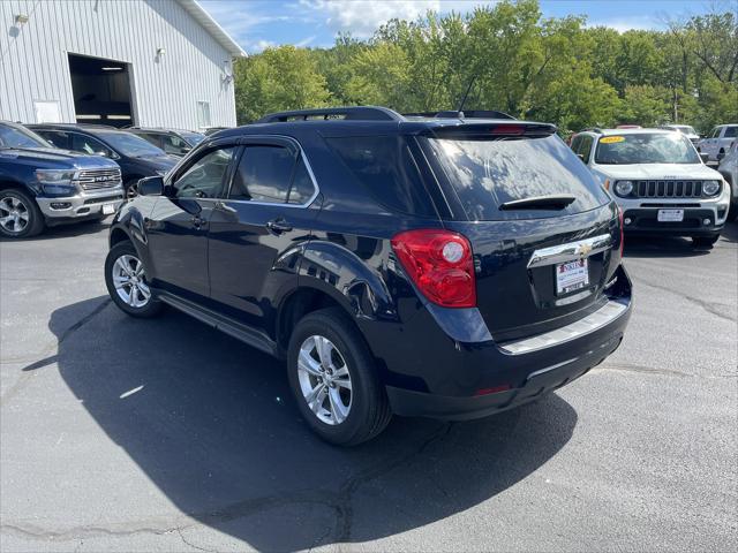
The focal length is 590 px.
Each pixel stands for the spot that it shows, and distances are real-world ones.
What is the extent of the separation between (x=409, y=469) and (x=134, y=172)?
10572 mm

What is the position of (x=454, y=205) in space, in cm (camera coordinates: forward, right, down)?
(289, 42, -35)

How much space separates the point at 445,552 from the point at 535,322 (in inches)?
47.2

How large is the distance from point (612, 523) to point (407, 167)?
78.3 inches

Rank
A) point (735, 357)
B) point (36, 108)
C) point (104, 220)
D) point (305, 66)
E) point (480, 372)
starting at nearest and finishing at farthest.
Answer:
point (480, 372) → point (735, 357) → point (104, 220) → point (36, 108) → point (305, 66)

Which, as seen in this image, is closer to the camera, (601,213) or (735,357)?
(601,213)

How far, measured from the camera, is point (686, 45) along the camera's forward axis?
47.4m

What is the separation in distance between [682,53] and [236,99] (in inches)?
1474

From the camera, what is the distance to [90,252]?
8.69 meters

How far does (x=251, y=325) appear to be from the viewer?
13.1ft

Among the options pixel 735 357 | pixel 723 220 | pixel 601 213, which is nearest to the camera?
pixel 601 213

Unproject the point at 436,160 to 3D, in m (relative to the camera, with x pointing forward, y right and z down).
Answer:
(2.99, 0.34, -0.59)

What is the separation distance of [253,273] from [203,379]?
1.03 meters

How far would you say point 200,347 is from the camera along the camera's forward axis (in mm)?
4922

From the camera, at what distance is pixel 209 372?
4434 mm

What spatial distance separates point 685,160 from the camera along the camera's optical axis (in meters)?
9.28

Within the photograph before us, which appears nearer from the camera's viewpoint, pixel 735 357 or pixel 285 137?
pixel 285 137

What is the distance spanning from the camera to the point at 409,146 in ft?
10.0

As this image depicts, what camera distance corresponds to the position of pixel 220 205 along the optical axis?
4.14 metres

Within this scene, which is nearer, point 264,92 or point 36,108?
point 36,108

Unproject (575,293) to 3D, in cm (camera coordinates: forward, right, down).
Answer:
(323, 114, 9)

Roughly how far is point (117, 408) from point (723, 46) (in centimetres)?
5363

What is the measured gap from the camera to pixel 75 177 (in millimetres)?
9508
